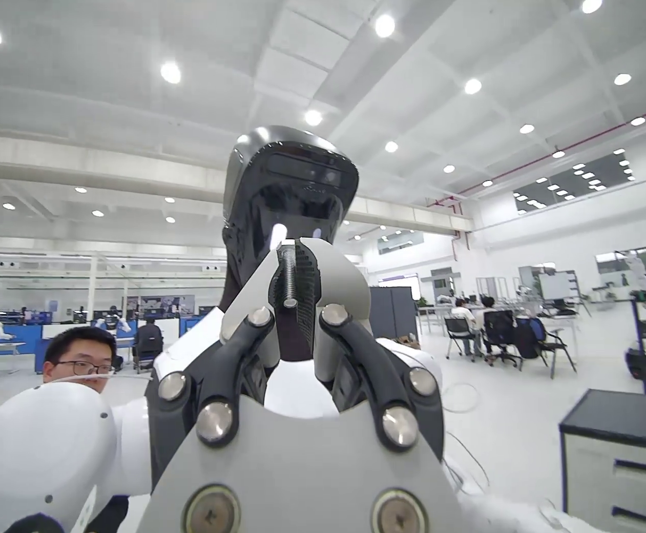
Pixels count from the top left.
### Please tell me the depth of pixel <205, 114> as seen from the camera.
3.71 m.

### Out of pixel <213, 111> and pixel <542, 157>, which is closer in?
Pixel <213, 111>.

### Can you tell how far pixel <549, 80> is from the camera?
3.58 m.

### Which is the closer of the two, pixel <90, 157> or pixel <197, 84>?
Pixel <197, 84>.

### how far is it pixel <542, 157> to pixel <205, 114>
7.21 m.

